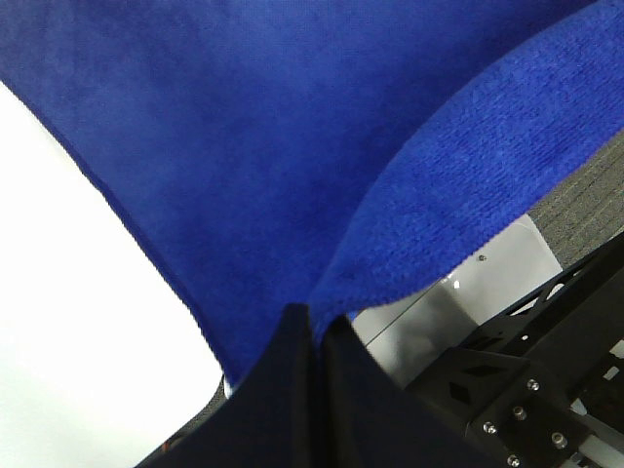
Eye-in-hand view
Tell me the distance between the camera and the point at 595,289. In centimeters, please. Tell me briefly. The point at 595,289 sits about 47.1 centimetres away.
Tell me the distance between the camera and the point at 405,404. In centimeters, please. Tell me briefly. The point at 405,404 sits about 7.5 centimetres away.
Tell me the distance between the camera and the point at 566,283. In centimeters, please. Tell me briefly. The point at 566,283 sits about 50.3 centimetres away.
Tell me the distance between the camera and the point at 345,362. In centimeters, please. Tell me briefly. The point at 345,362 sits about 8.8 centimetres away.
